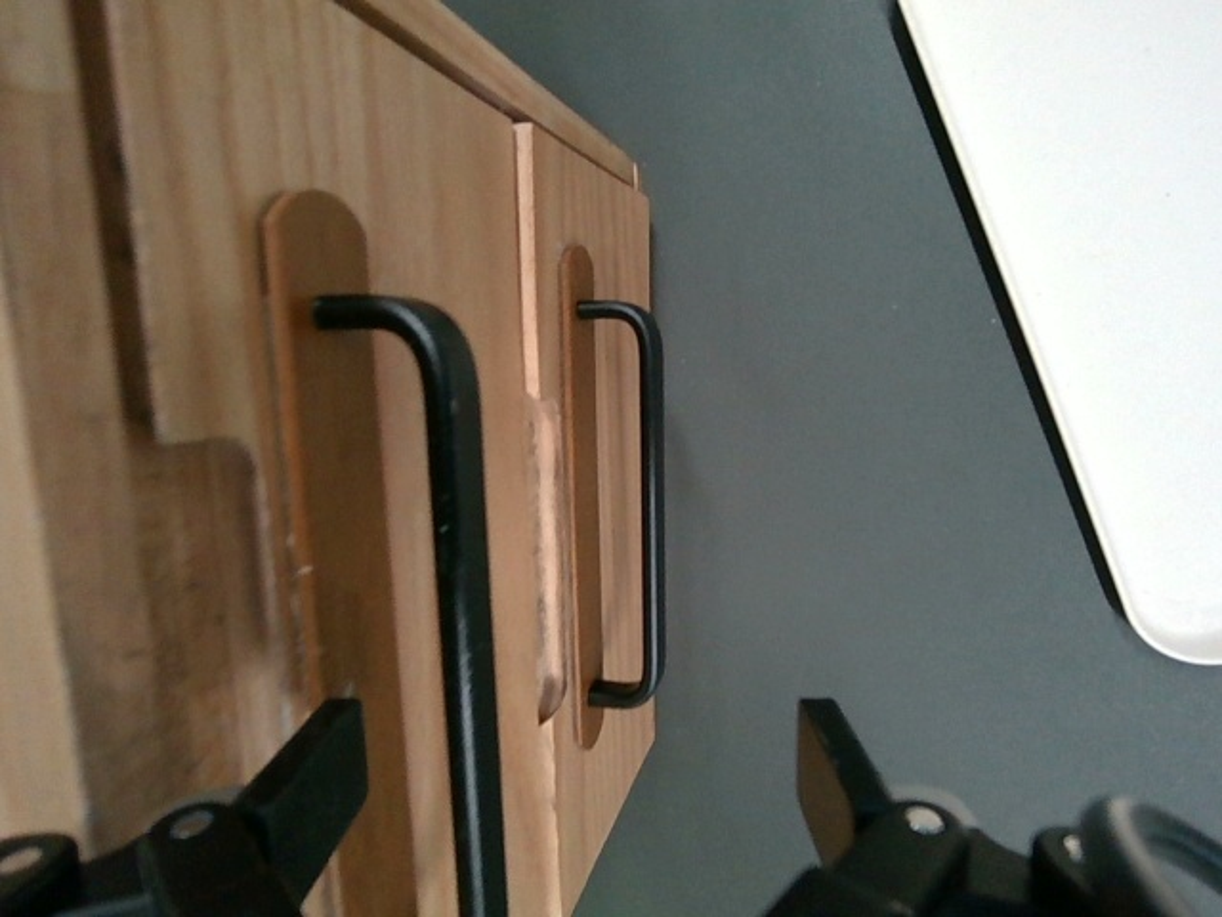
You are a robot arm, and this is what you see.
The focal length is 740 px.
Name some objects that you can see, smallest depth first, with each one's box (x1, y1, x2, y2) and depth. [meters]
wooden cabinet: [0, 0, 653, 915]; 0.121 m
white tray: [901, 0, 1222, 665]; 0.332 m

